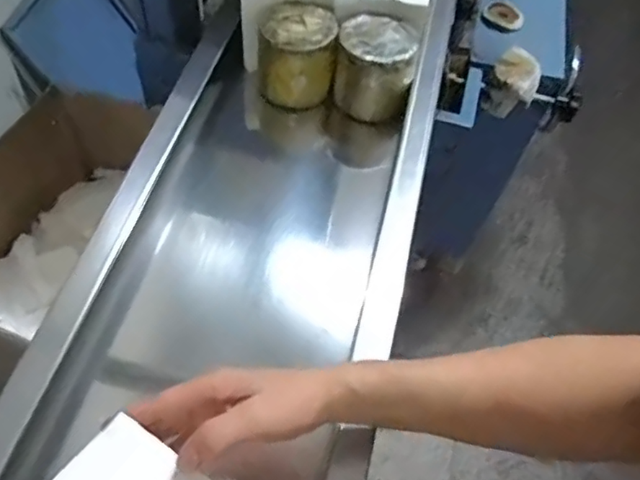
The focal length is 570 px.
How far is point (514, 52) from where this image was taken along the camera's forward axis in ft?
3.31

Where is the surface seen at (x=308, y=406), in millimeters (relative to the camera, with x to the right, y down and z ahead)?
(-9, 111, 376)

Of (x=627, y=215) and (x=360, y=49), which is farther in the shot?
(x=627, y=215)

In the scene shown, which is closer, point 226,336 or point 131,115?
point 131,115

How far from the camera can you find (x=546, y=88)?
3.392 ft

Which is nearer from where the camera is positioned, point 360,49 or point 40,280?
point 360,49

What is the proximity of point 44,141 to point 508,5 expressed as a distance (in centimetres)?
91.8

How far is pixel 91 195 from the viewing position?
0.94 metres

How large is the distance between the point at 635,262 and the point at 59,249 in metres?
1.61

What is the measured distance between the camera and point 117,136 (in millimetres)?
1053

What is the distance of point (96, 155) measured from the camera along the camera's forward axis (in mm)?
1052

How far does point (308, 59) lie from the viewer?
0.67 m

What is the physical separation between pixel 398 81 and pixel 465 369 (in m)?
0.39

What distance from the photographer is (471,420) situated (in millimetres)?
402

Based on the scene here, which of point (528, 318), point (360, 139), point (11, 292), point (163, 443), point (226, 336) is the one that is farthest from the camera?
point (528, 318)

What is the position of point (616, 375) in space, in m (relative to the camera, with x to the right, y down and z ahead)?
(0.186, 0.086, 0.378)

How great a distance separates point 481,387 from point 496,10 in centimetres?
93.5

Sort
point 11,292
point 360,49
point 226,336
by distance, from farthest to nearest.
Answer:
1. point 226,336
2. point 11,292
3. point 360,49

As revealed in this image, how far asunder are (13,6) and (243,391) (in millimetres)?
1372

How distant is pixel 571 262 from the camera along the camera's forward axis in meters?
1.77

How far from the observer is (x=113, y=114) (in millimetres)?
1034

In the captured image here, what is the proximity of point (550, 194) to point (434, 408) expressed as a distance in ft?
4.78

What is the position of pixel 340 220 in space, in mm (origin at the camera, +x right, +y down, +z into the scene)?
(46, -48, 1383)
